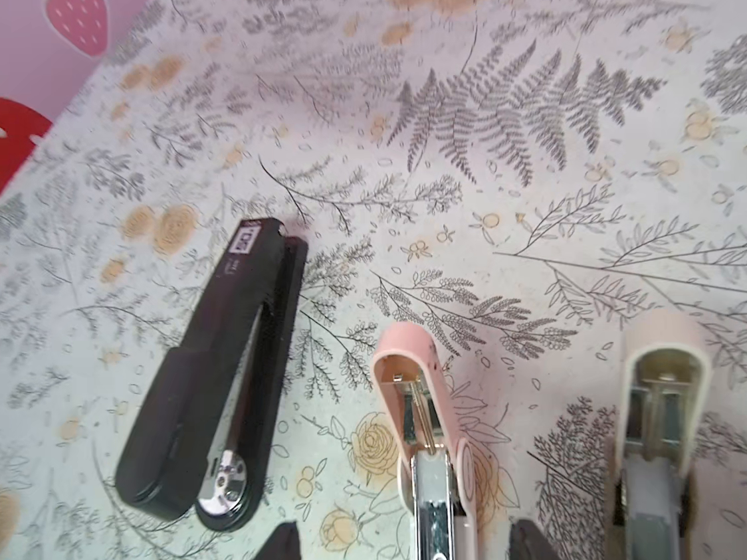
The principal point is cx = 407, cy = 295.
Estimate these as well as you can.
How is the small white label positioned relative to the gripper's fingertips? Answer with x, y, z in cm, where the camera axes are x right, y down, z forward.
(-8.5, -7.6, 14.9)
